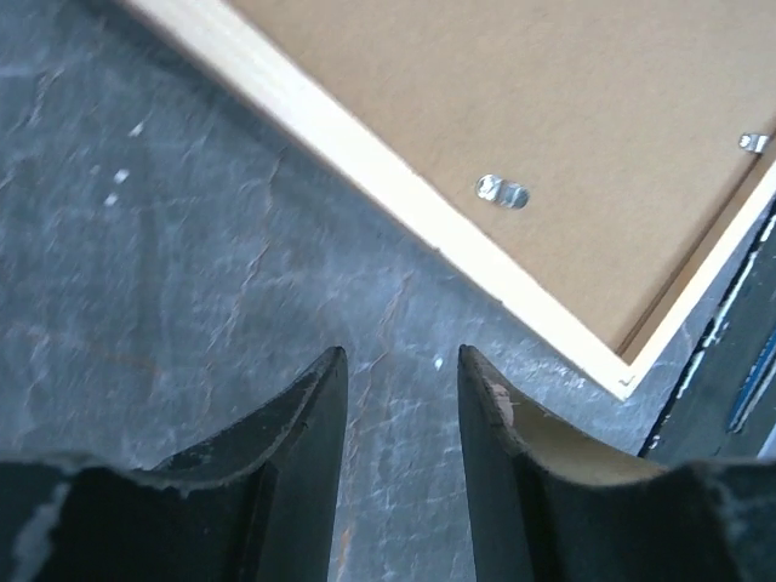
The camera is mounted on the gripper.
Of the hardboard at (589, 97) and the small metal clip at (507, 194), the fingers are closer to the small metal clip.
